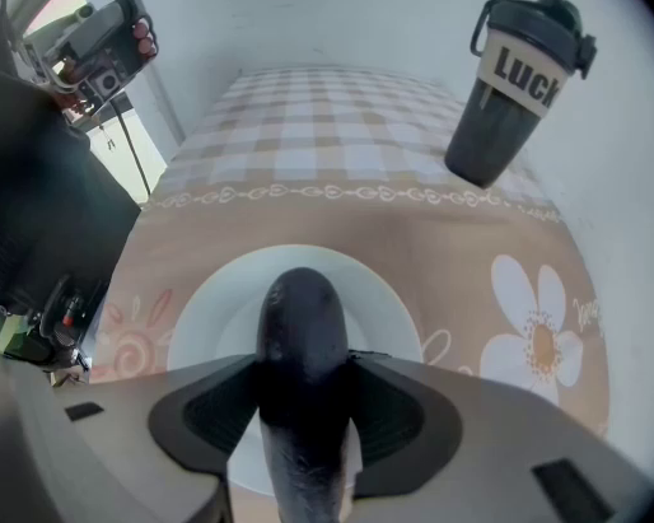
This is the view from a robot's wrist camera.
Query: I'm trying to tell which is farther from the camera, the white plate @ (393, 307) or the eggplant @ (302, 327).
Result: The white plate.
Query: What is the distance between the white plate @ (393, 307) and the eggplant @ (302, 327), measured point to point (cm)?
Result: 6.4cm.
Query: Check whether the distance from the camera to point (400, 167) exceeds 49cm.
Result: No.
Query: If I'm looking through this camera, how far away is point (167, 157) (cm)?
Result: 56.9cm.
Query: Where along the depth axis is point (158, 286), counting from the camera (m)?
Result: 0.120m.
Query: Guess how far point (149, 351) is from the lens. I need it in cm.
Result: 9.7cm.
